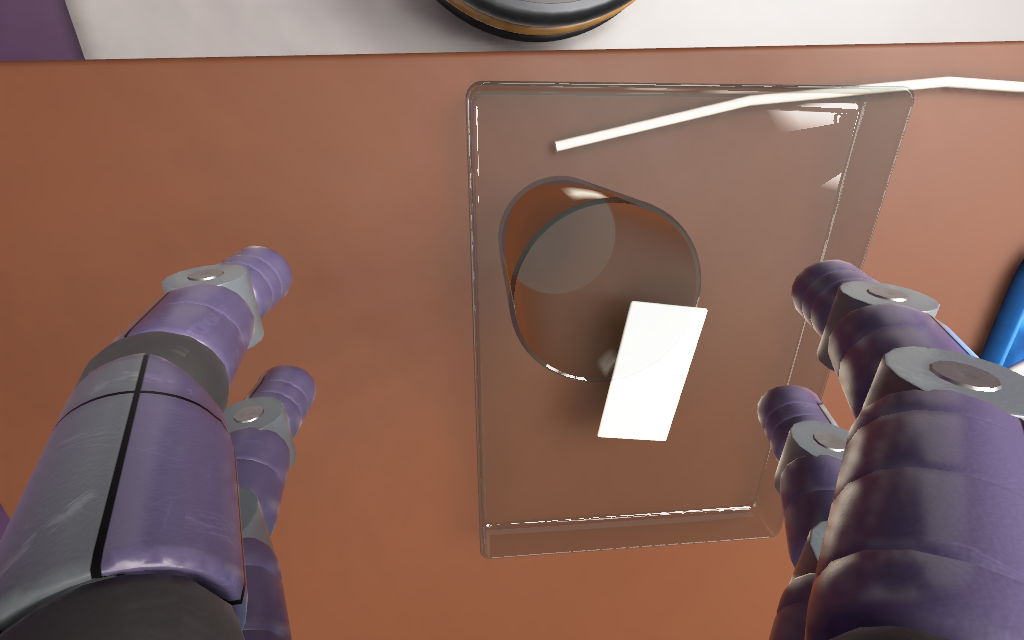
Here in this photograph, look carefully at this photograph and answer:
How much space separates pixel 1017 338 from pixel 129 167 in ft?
2.822

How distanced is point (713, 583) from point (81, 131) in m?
0.817

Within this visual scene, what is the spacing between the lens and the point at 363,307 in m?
0.418

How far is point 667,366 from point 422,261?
24.0 cm

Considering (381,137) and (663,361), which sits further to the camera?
(663,361)

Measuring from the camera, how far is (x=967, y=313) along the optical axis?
479 mm

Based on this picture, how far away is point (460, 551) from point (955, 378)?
560mm

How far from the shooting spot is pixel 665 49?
0.360 metres

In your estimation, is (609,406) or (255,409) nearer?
(255,409)

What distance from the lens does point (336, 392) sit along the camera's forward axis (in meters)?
0.449

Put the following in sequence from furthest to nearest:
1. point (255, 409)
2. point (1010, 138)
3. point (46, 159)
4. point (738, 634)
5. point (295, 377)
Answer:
point (738, 634), point (1010, 138), point (46, 159), point (295, 377), point (255, 409)

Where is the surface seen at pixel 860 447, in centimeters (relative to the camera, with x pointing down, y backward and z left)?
(1.9, -6.7, -5.1)

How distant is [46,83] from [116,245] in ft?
0.393

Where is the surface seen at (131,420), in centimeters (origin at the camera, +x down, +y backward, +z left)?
(1.3, -6.1, 5.1)

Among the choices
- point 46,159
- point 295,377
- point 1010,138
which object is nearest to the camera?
point 295,377

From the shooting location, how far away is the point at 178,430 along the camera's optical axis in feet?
0.205

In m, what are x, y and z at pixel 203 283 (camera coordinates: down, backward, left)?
(-0.009, -0.111, 0.075)

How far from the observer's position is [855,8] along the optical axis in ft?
3.357

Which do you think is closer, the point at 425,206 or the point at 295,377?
the point at 295,377

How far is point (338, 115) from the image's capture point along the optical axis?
0.356 meters

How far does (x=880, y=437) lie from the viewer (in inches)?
2.55

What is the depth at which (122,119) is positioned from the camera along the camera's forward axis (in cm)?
34.4

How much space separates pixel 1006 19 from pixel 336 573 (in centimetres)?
176.2
